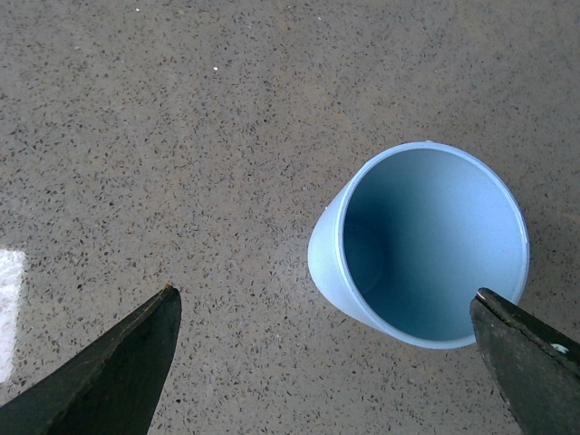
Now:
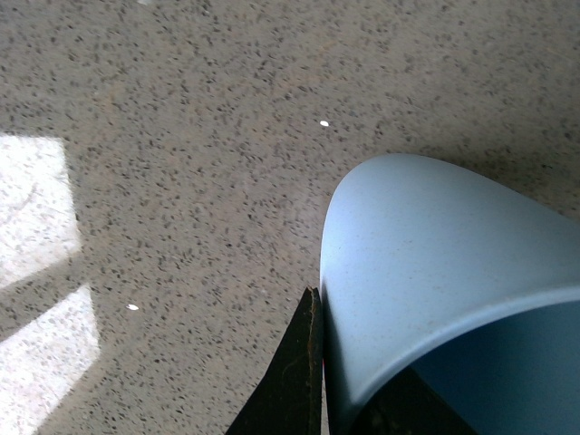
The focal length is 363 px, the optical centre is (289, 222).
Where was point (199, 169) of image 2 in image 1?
[236, 234]
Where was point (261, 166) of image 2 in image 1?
[281, 235]
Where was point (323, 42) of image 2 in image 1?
[327, 157]
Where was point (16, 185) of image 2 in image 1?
[91, 235]
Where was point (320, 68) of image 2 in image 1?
[325, 172]
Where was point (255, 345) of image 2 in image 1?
[267, 387]
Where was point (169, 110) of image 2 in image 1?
[219, 191]
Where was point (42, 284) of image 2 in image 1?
[90, 319]
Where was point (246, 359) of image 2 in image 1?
[258, 401]
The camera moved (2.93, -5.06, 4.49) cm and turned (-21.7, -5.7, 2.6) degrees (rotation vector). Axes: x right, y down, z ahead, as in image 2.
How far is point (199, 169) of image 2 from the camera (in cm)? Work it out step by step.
In image 1: (236, 234)
Lens distortion: small
Without the rotation = (236, 234) rotated by (21.7, 5.7, -2.6) degrees = (268, 94)
Parallax in y = 94 - 169 = -75 px
Pixels from centre = 94 - 222 = -128 px
Depth = (focal length · move down - pixels from centre · move ahead) / parallax = (363 · (-5.06) - (-128) · 4.49) / (-75) = (-1836.78 - (-574.72)) / (-75) = -1262.06 / (-75) = 16.8 cm
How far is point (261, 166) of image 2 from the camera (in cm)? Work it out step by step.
In image 1: (281, 235)
Lens distortion: small
Without the rotation = (281, 235) rotated by (21.7, 5.7, -2.6) degrees = (316, 92)
Parallax in y = 92 - 166 = -74 px
Pixels from centre = 92 - 222 = -130 px
Depth = (focal length · move down - pixels from centre · move ahead) / parallax = (363 · (-5.06) - (-130) · 4.49) / (-74) = (-1836.78 - (-583.7)) / (-74) = -1253.08 / (-74) = 16.9 cm
